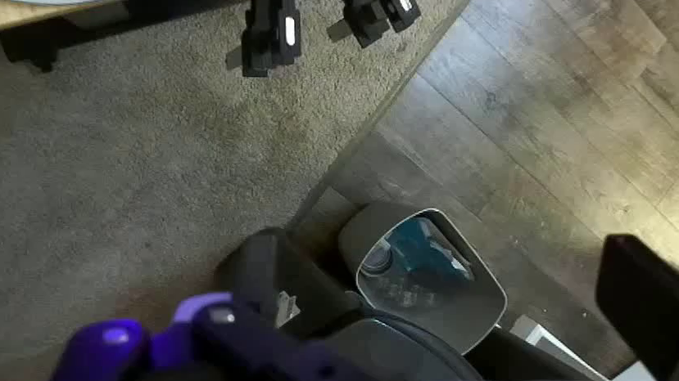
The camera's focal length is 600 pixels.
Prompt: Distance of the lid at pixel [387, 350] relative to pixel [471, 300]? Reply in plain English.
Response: The distance is about 50.9 cm.

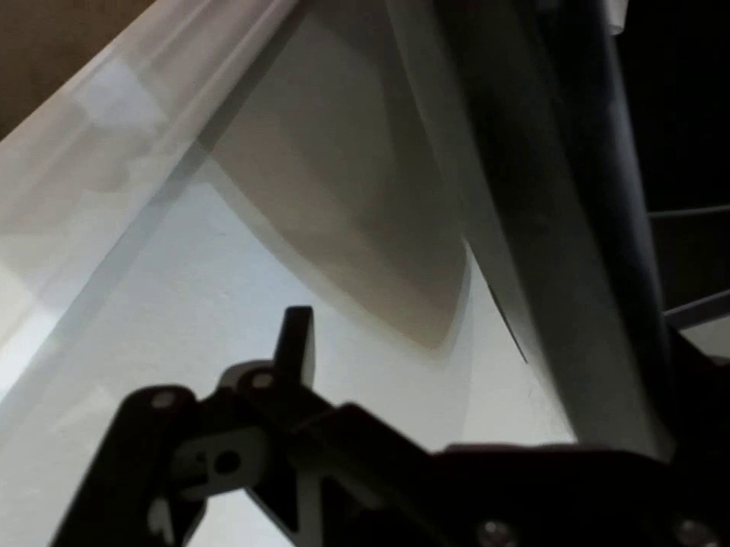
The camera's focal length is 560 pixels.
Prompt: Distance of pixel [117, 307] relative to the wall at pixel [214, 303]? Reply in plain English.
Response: The distance is about 5.3 cm.

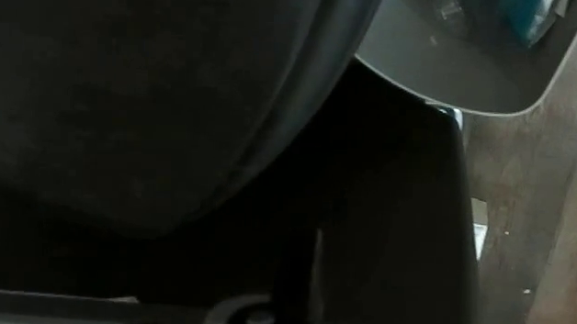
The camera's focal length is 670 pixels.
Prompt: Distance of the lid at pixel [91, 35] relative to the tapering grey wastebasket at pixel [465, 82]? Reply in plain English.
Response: The distance is about 42.7 cm.

